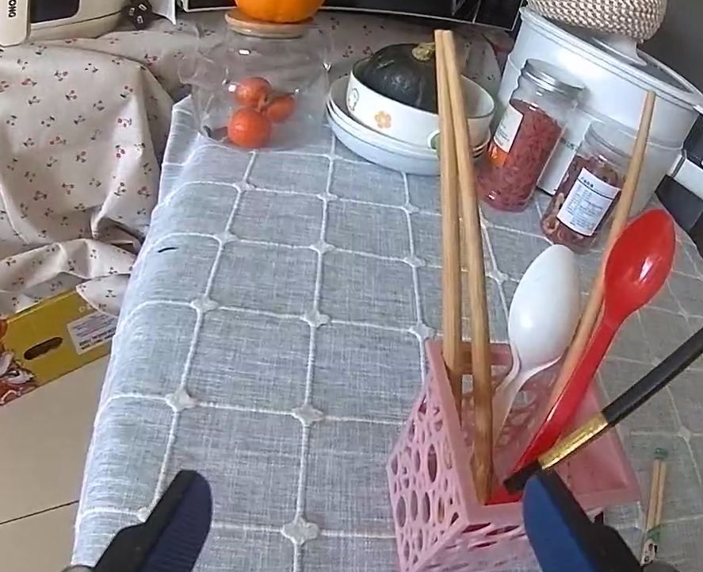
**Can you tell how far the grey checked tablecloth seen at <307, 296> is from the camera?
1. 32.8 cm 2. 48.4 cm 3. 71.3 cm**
1

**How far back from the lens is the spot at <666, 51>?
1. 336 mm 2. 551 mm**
2

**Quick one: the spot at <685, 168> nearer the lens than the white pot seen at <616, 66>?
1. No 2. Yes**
1

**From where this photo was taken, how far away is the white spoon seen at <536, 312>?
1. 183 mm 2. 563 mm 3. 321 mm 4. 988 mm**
1

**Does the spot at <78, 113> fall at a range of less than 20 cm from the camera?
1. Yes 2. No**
2

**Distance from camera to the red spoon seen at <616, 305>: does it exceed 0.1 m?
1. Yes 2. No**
1

